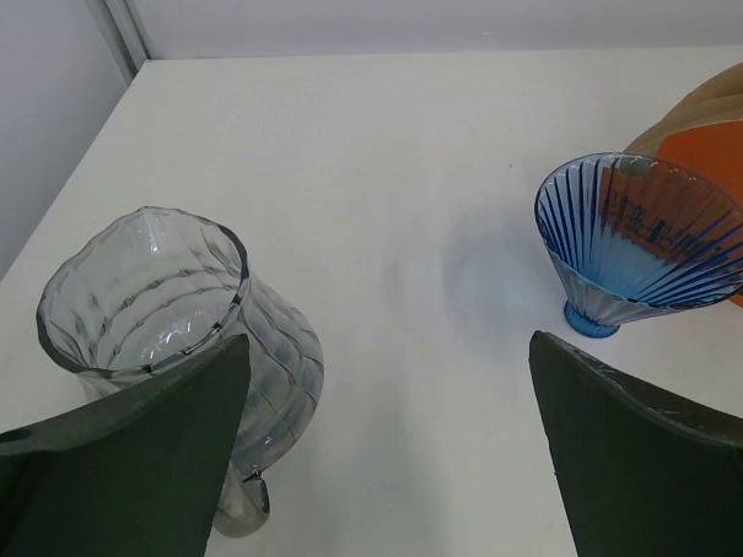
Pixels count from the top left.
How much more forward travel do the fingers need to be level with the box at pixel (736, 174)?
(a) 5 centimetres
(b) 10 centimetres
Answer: (b) 10 centimetres
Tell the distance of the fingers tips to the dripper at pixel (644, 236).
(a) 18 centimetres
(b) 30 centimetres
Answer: (a) 18 centimetres
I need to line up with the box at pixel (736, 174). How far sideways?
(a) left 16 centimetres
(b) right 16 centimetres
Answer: (b) right 16 centimetres
